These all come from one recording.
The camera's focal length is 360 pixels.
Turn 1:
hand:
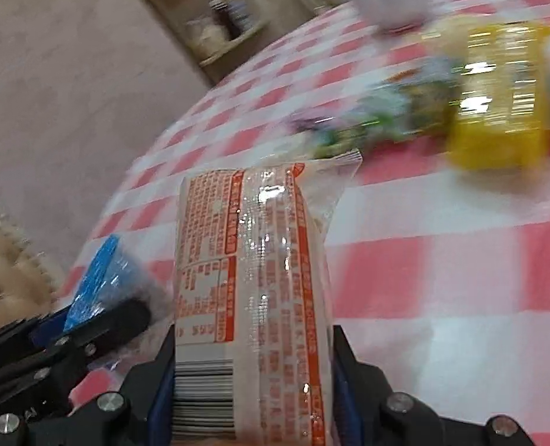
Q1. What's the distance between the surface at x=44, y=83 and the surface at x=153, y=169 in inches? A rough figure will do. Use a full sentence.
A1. The surface at x=153, y=169 lies at a distance from the surface at x=44, y=83 of about 29 inches.

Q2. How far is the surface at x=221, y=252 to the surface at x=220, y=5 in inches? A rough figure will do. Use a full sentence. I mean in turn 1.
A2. The surface at x=221, y=252 and the surface at x=220, y=5 are 48 inches apart.

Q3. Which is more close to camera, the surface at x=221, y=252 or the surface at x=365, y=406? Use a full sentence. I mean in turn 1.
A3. Looking at the surface at x=221, y=252 and the surface at x=365, y=406, what sits nearer the lens is the surface at x=365, y=406.

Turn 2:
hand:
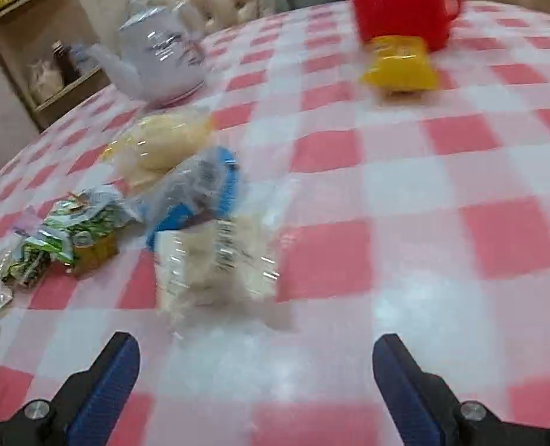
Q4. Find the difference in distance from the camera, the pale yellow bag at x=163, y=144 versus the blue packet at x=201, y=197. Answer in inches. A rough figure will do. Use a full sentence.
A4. The depth offset of the pale yellow bag at x=163, y=144 relative to the blue packet at x=201, y=197 is 2 inches.

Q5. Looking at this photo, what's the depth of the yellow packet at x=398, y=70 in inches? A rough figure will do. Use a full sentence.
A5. In this image, the depth of the yellow packet at x=398, y=70 is roughly 12 inches.

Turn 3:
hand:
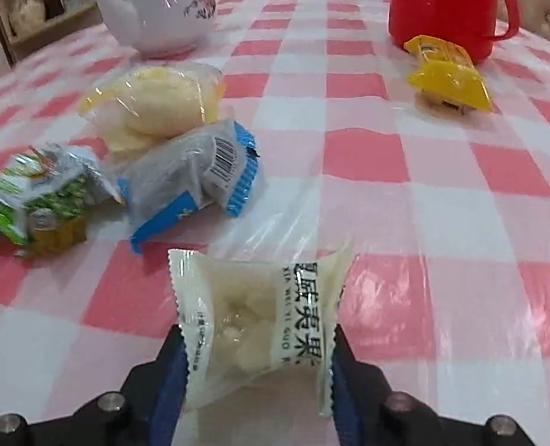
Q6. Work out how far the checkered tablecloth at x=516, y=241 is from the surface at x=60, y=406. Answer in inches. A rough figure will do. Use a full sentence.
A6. The Euclidean distance from the checkered tablecloth at x=516, y=241 to the surface at x=60, y=406 measures 10 inches.

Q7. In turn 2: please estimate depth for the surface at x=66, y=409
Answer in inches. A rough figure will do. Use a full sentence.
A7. Looking through the camera, the surface at x=66, y=409 is about 3 inches away.

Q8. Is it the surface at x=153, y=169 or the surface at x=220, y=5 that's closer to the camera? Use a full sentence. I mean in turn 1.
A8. Of the surface at x=153, y=169 and the surface at x=220, y=5, the shallower in depth is the surface at x=153, y=169.

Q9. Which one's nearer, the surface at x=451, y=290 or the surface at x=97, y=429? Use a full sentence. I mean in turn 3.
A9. Comparing how far the surface at x=451, y=290 and the surface at x=97, y=429 are from the camera, the nearer is the surface at x=97, y=429.

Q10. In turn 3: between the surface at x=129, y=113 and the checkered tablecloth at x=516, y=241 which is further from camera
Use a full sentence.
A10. Comparing the surface at x=129, y=113 with the checkered tablecloth at x=516, y=241, the object at greater depth is the surface at x=129, y=113.

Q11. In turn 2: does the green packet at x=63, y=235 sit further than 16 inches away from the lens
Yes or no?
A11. no

